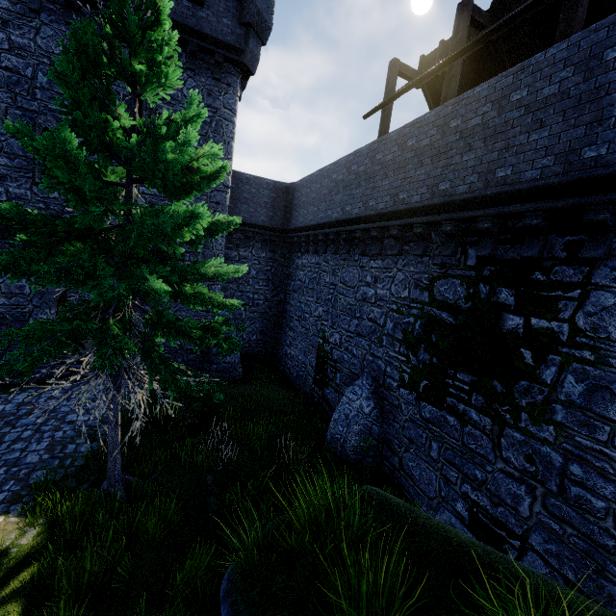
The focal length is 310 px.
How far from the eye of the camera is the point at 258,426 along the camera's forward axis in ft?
35.1

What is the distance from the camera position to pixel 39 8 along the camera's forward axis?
10.4m

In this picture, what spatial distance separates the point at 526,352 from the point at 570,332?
844mm

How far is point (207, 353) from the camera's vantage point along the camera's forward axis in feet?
48.0

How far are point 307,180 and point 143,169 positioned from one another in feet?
36.1

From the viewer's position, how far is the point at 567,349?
5559 mm

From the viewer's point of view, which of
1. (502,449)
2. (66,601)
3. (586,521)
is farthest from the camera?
(502,449)

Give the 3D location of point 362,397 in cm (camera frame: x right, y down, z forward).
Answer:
(178, 292, 1010)

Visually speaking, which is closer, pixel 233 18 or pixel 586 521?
pixel 586 521

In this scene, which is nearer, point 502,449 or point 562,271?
point 562,271

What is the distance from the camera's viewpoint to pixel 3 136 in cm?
1066

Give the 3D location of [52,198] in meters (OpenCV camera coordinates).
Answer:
(-9.52, -4.07, 11.48)

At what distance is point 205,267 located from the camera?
5555mm

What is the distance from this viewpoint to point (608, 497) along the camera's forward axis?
4.93 meters

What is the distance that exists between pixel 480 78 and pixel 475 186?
637 centimetres

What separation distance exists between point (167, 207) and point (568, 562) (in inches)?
352

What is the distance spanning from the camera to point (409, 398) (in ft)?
29.2

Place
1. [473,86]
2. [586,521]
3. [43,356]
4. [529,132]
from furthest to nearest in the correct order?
[473,86], [529,132], [586,521], [43,356]

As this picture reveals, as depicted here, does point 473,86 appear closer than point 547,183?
No

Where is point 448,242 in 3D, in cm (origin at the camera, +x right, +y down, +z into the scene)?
(360, -169, 791)

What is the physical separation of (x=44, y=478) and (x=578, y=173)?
474 inches

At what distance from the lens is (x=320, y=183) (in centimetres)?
1398

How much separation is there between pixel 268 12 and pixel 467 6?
8.60 m
